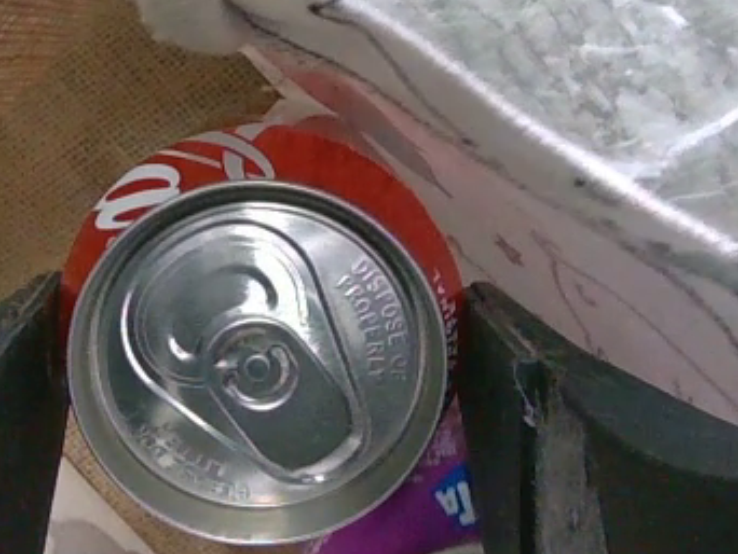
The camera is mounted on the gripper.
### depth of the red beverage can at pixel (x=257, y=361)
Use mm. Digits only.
120

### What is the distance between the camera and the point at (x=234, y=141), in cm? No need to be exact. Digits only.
12

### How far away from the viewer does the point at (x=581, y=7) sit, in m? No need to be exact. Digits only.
0.24

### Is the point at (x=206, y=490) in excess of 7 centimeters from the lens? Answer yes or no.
Yes.

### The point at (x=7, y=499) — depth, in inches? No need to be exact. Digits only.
4

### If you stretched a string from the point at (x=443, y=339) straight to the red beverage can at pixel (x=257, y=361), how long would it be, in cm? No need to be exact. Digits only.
3

